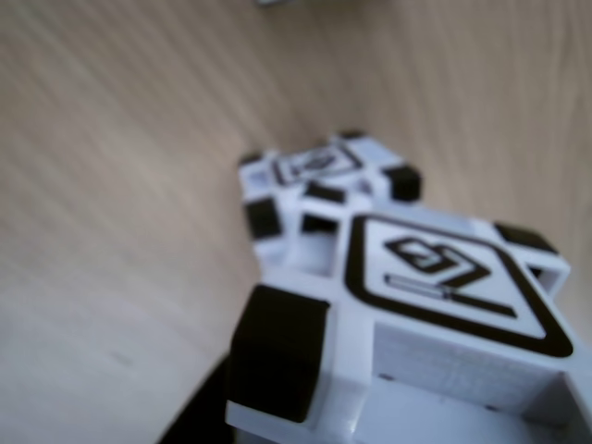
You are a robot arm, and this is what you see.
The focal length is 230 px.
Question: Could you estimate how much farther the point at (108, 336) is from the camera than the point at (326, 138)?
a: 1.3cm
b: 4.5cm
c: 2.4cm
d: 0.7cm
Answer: b

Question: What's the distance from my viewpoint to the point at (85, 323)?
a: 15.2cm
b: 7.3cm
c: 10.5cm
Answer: a

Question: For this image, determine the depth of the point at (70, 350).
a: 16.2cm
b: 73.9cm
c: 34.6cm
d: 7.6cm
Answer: a

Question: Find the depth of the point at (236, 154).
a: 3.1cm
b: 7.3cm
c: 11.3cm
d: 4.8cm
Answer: c

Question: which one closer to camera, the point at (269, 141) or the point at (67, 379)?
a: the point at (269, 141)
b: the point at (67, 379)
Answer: a

